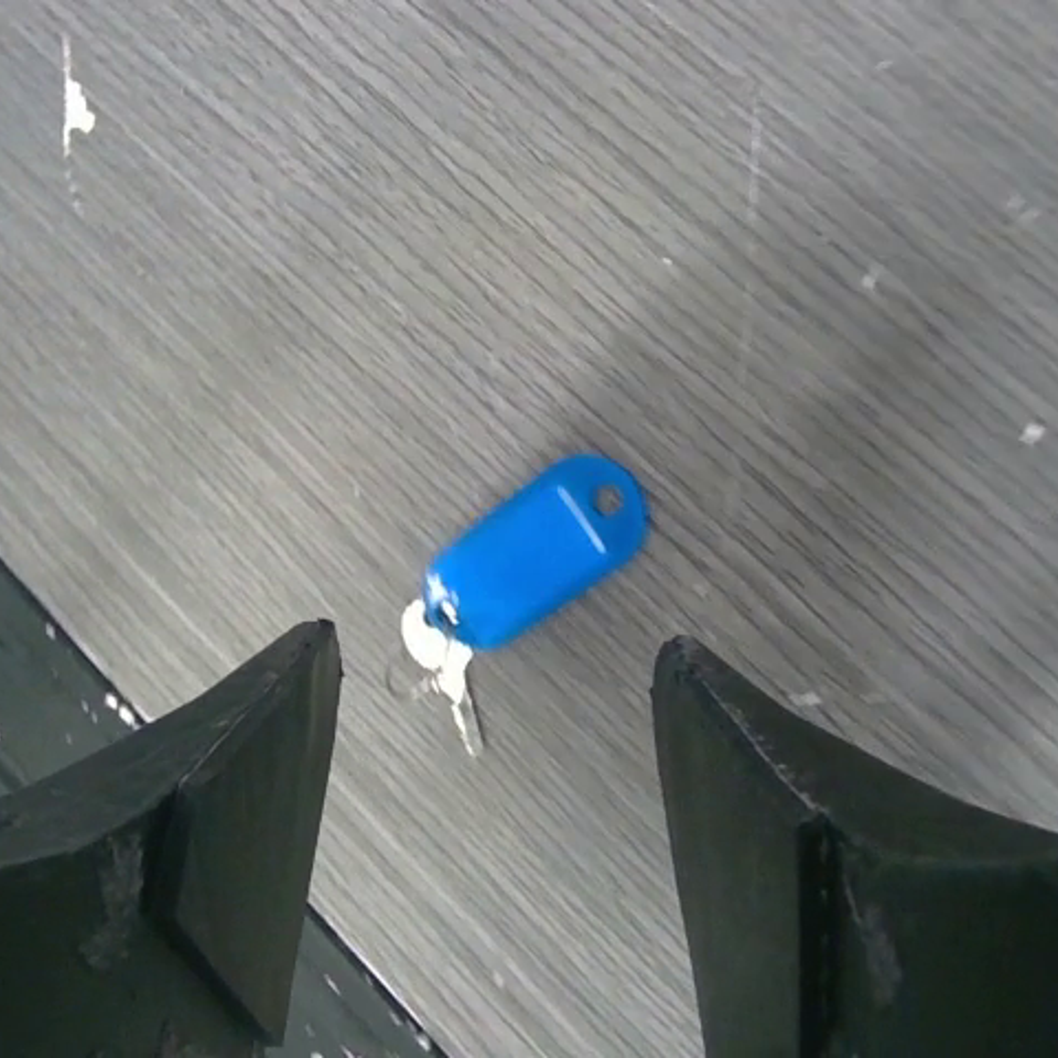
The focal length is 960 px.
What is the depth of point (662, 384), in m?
0.166
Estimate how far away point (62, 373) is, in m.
0.215
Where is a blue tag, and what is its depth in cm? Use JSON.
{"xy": [565, 530], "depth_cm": 16.7}
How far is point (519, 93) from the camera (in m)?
0.166
